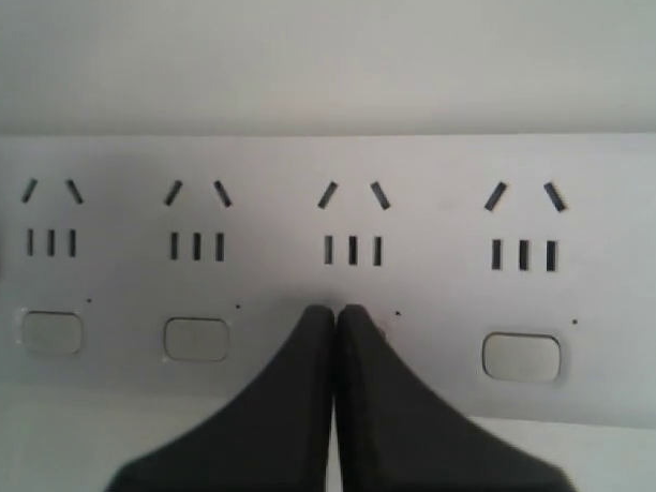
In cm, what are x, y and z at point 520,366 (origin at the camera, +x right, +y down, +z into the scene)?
(4.7, 2.9, 13.1)

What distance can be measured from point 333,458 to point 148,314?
0.224 feet

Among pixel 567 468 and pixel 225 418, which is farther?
pixel 567 468

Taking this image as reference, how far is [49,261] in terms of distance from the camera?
148 mm

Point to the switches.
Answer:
[197,340]

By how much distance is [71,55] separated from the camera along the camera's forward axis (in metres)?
0.17

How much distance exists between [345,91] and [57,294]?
101mm

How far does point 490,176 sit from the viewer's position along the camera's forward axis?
0.13 metres

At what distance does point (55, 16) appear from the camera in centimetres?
16.9

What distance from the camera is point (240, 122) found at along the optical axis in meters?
0.16

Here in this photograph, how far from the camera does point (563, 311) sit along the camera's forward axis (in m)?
0.13

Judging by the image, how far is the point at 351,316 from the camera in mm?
108

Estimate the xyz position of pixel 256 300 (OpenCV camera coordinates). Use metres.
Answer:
(-0.019, 0.015, 0.141)

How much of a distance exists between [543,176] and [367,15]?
0.07 m

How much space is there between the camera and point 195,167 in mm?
143

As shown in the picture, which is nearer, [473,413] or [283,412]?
[283,412]

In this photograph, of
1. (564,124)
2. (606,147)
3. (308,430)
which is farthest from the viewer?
(564,124)

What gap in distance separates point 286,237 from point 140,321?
47 millimetres
